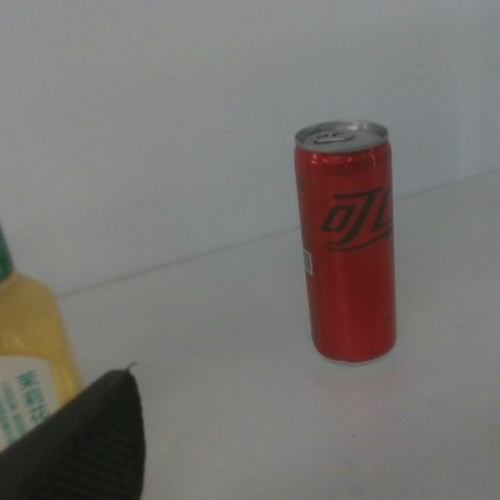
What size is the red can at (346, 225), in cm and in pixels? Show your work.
Physical size ≈ 14.9 cm
Opposite edges: (340, 121), (355, 362)
Size in the image = √((355 - 340)² + (362 - 121)²) = 241 px
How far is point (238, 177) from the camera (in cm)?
56.8
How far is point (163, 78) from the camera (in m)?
0.506
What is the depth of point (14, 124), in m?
0.475
